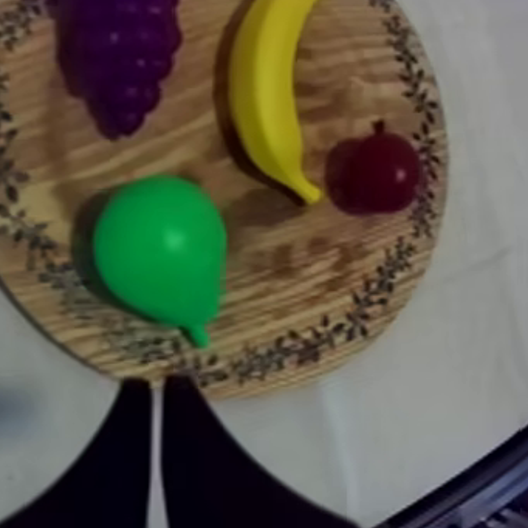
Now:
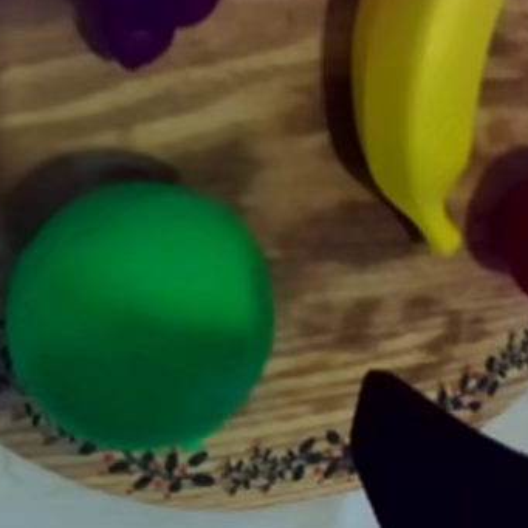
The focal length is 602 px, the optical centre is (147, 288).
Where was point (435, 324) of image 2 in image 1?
[333, 253]
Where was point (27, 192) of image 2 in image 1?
[87, 211]
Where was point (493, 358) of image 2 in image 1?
[381, 267]
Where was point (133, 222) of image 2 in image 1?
[145, 187]
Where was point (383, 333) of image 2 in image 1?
[301, 264]
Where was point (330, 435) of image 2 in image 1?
[291, 334]
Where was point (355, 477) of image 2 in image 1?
[319, 364]
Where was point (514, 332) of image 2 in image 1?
[388, 247]
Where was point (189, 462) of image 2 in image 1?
[208, 362]
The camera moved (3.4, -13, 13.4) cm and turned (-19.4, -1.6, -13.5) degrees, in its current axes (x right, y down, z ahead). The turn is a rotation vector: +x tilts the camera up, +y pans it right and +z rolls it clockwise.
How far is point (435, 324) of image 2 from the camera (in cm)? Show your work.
Match in image 1: (333, 253)
Lens distortion: too large to triangulate
Estimated depth: about 21.6 cm
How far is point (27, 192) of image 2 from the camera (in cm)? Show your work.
Match in image 1: (87, 211)
Lens distortion: small
Corrected for the turn = (87, 211) rotated by (19.4, 1.6, 13.5) degrees = (146, -24)
Parallax in y = -24 - 192 = -216 px
Pixels from centre = -24 - 288 = -312 px
Depth = (focal length * move down - pixels from centre * move ahead) / parallax = (602 * (-13) - (-312) * 13.4) / (-216) = (-7826 - (-4180.8)) / (-216) = -3645.2 / (-216) = 16.9 cm
